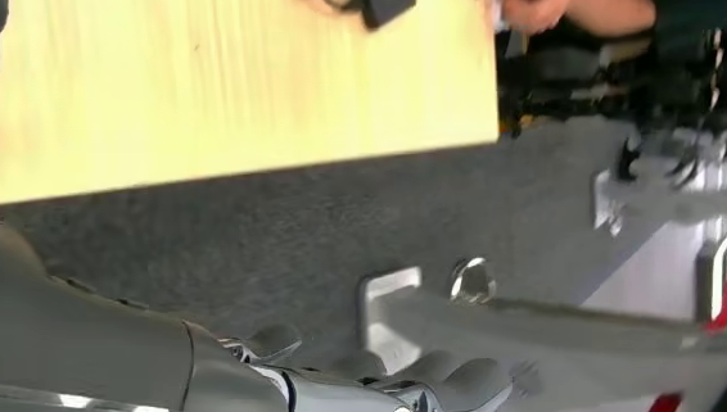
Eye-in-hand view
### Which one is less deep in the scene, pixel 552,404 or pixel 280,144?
Pixel 280,144.

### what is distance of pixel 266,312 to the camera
1478 mm.

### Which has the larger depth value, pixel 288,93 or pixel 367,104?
Pixel 367,104.

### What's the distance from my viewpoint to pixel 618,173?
3410 mm.

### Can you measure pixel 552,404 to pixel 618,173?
2443 mm.

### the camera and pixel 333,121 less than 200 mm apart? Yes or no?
No.

